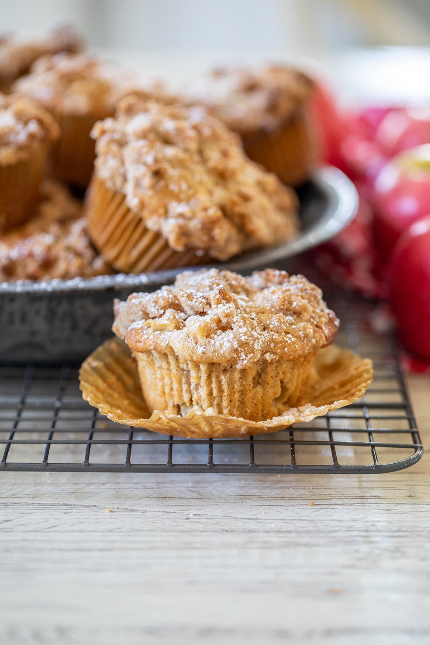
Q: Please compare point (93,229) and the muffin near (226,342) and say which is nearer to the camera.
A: the muffin near (226,342)
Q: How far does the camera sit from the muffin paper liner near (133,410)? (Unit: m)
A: 0.360 m
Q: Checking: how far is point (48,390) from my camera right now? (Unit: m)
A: 0.407 m
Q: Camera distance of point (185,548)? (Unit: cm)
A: 32.2 cm
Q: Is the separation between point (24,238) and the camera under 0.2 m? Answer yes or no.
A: no
